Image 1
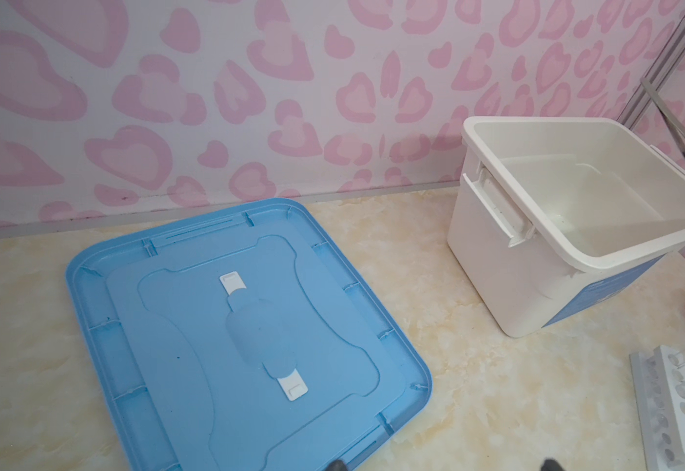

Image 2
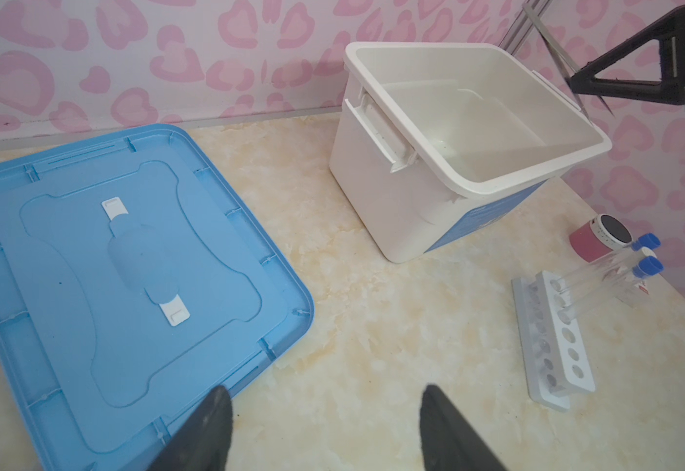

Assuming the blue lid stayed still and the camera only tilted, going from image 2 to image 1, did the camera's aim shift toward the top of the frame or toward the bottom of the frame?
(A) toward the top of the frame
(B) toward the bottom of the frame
A
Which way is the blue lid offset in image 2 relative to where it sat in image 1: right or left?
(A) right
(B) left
B
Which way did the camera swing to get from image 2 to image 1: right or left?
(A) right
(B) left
B
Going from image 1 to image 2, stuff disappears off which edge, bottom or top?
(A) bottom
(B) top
B
